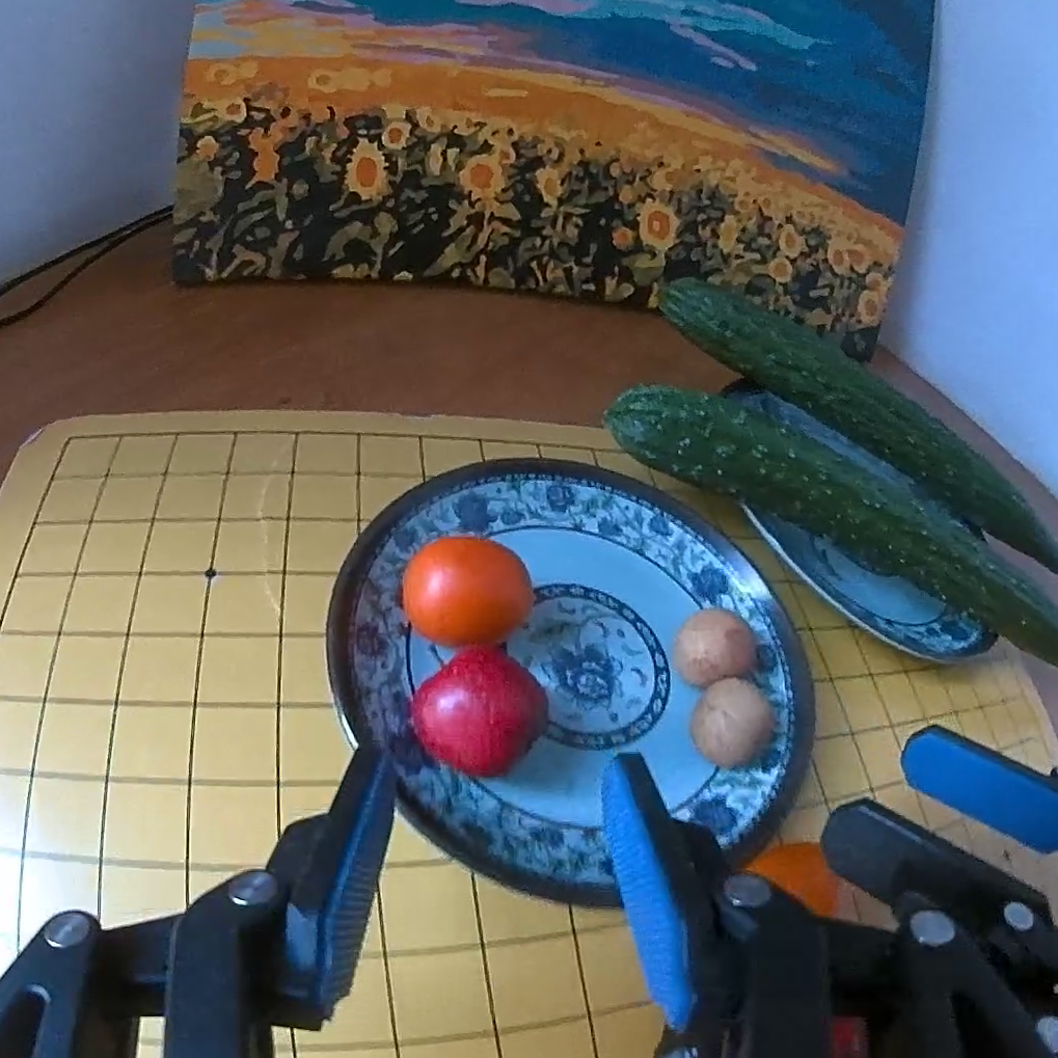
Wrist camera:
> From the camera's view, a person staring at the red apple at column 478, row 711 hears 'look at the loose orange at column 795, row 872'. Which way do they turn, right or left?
Right.
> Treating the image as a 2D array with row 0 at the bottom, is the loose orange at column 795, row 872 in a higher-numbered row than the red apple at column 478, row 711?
No.
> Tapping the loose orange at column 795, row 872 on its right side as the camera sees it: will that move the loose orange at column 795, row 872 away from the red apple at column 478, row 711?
No.
